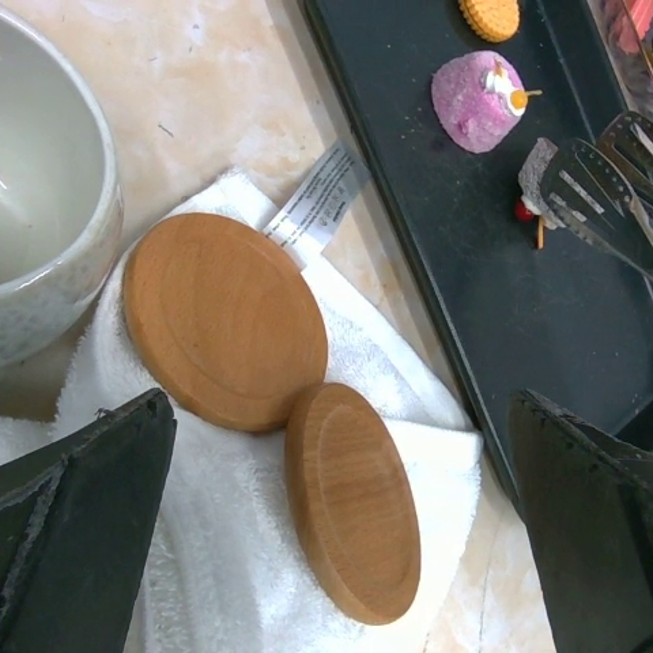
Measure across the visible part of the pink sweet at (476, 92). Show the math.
Physical size ≈ 5.1 cm
Edge pixels: (459, 57), (500, 140)
Size in pixels = sqrt((500 - 459)^2 + (140 - 57)^2) = 93 px
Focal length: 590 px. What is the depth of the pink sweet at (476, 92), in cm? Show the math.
Distance = focal length * physical size / size in pixels = 590 * 5.1 / 93 = 32.4 cm
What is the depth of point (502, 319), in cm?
34.0
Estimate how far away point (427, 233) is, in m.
0.320
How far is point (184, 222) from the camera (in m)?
0.224
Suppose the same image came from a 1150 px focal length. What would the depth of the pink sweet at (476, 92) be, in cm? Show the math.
Distance = focal length * physical size / size in pixels = 1150 * 5.1 / 93 = 63.1 cm
